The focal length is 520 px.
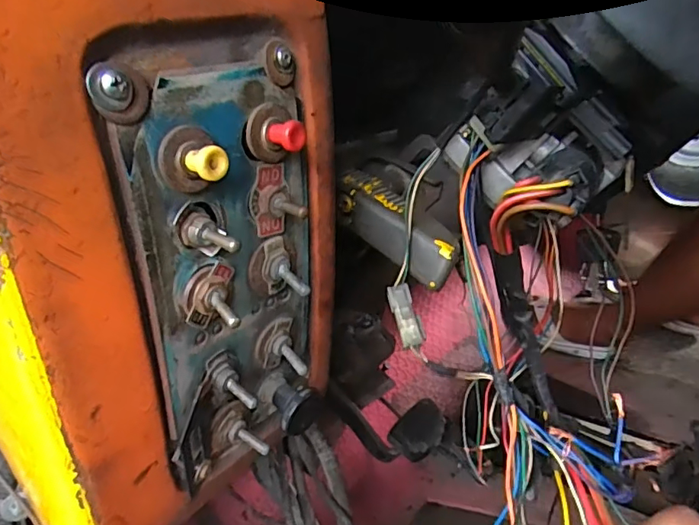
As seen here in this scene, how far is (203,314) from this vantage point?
0.228 m

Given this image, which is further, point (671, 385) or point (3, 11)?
point (671, 385)

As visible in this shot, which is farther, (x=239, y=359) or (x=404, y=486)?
(x=404, y=486)

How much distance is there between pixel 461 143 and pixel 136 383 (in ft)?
0.756

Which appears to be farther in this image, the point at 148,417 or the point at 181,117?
the point at 148,417

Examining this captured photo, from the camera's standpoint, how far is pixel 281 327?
0.907ft

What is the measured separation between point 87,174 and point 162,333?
2.92 inches

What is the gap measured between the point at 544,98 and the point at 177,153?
175mm

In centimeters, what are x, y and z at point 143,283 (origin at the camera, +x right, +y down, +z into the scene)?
(-8.1, 0.8, 20.6)

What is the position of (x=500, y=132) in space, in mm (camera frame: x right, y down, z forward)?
(78, -68, 273)

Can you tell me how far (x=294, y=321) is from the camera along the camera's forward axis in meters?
0.289

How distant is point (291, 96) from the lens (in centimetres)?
23.7

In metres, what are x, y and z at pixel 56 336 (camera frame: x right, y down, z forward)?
(-0.102, 0.026, 0.182)

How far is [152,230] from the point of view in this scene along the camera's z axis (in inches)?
7.96

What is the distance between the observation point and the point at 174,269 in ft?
0.701

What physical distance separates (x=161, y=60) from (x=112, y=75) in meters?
0.024

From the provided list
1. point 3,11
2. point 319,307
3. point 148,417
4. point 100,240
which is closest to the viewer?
point 3,11

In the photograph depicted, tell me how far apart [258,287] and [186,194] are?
64mm

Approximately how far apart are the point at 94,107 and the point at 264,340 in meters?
0.140

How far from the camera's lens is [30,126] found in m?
0.158

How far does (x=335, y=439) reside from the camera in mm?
681

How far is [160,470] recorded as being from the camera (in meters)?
0.247

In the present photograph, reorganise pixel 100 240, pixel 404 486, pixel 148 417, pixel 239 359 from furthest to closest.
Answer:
1. pixel 404 486
2. pixel 239 359
3. pixel 148 417
4. pixel 100 240
